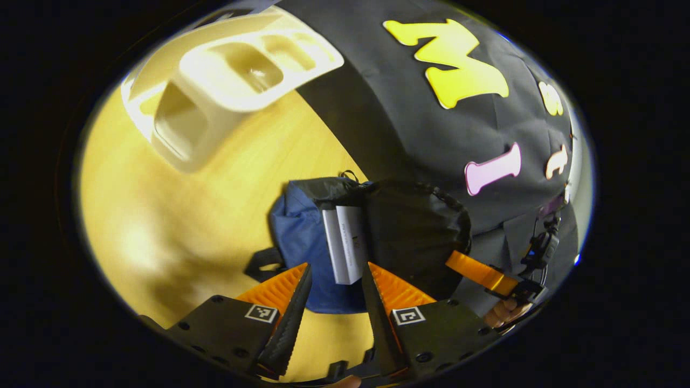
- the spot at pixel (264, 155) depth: 27.6 centimeters
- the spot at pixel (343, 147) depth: 54.0 centimeters
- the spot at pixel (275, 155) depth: 29.7 centimeters
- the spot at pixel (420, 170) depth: 54.1 centimeters
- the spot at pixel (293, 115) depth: 36.2 centimeters
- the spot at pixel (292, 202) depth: 24.2 centimeters
